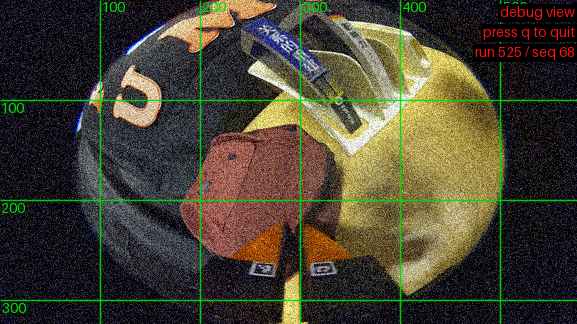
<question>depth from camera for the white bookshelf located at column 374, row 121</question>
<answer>191 mm.</answer>
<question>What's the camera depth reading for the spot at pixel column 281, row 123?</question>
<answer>402 mm.</answer>
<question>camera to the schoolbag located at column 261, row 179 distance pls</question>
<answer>230 mm.</answer>
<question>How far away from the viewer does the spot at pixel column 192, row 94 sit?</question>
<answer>371 mm.</answer>
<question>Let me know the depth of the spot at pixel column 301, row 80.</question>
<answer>159 mm.</answer>
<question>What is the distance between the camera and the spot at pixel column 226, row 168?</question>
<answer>309 mm.</answer>
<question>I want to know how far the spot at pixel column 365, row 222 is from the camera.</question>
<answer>146 mm.</answer>
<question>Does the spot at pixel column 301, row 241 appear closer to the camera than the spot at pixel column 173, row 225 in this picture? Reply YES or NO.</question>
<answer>YES.</answer>
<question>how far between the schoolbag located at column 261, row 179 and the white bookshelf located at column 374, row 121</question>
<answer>213 mm.</answer>
